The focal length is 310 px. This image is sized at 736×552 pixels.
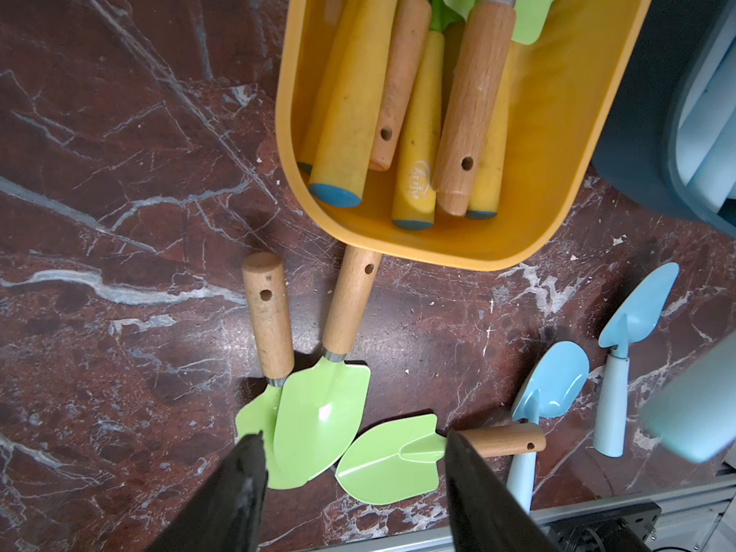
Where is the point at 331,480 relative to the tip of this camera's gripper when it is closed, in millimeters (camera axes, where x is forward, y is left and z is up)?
(178, 28, -120)

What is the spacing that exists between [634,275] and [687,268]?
7.6cm

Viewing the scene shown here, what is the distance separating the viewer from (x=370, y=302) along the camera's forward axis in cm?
23.4

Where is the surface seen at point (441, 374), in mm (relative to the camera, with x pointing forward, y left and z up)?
(276, -64, -81)

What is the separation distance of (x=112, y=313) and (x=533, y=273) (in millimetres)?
313

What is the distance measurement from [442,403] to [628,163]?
0.220 meters

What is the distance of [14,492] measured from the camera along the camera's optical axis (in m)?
0.191

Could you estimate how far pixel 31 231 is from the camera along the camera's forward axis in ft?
0.512

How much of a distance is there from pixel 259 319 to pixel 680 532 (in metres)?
0.772

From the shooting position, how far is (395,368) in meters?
0.258

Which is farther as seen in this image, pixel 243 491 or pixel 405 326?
pixel 405 326

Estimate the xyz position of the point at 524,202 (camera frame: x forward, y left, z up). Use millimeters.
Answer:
(196, -96, 42)

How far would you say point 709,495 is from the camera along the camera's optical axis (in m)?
0.527

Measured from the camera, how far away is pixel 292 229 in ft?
0.657

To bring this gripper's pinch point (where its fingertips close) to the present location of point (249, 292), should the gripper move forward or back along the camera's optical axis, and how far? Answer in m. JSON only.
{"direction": "forward", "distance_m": 0.077}

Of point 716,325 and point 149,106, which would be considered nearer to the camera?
point 149,106

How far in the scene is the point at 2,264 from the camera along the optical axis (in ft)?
0.512

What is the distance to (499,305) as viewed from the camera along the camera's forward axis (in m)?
0.273

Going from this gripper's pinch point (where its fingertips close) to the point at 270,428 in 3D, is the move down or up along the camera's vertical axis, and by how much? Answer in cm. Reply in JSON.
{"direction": "down", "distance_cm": 5.5}

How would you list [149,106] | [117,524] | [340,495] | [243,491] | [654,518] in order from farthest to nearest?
1. [654,518]
2. [340,495]
3. [117,524]
4. [149,106]
5. [243,491]

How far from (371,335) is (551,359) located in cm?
17.2

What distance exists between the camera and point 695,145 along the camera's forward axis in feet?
0.756

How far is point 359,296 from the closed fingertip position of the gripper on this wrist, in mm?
108

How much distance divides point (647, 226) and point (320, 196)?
325 millimetres

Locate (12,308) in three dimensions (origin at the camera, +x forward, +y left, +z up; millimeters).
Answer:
(163, 199, -17)

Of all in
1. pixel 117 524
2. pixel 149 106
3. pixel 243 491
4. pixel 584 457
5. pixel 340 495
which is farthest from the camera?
pixel 584 457
